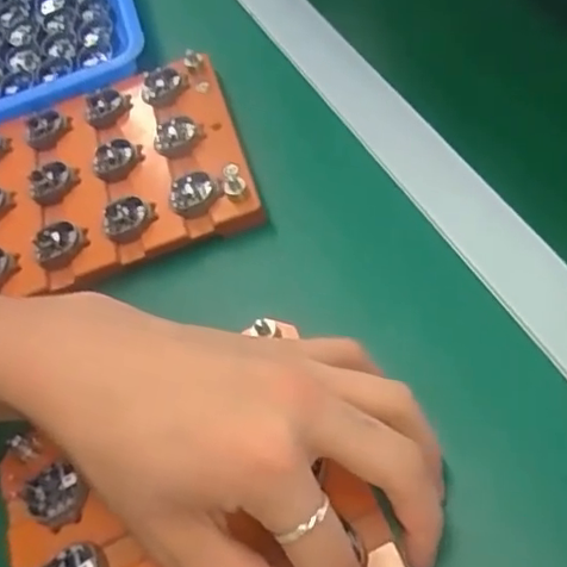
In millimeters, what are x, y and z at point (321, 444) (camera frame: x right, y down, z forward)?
(15, 57, 259)

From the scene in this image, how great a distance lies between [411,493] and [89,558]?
0.462ft

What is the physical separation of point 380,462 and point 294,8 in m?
0.393

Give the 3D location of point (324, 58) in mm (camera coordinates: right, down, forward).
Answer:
(32, -168, 512)

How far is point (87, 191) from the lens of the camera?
1.435 feet

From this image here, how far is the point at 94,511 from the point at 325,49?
1.134ft

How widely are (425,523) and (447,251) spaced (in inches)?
5.95

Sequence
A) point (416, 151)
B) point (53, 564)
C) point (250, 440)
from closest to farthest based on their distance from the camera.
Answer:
point (250, 440) → point (53, 564) → point (416, 151)

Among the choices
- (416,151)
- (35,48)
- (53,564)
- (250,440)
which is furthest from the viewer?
(35,48)

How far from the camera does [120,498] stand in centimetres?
25.2

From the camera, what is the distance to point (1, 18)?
0.555m

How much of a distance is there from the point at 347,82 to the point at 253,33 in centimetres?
8.4

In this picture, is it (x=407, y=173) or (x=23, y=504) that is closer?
(x=23, y=504)

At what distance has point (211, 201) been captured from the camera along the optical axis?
1.333 ft

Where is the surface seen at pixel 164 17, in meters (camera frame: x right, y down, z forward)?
(-0.097, -0.225, 0.594)

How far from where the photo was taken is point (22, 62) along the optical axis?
523 millimetres

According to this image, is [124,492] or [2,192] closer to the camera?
[124,492]

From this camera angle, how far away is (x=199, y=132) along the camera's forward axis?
1.447ft

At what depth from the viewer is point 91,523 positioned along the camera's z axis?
0.327 metres

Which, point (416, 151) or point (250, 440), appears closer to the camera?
point (250, 440)

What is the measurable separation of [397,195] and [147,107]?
17.9cm

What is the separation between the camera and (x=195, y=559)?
0.252 metres

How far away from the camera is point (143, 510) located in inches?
9.88
